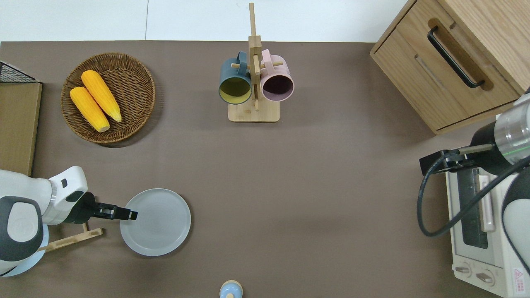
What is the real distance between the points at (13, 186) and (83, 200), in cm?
13.8
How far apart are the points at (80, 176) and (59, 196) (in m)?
0.051
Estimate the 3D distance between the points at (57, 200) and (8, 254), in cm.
12.5
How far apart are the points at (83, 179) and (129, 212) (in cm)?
16.2
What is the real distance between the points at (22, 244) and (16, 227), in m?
0.031
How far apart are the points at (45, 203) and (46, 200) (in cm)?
0.6
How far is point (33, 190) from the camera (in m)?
0.534
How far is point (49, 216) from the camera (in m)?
0.560
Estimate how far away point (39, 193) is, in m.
0.541
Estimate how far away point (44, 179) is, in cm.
57.1
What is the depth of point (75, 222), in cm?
62.8
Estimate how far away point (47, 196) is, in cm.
55.1
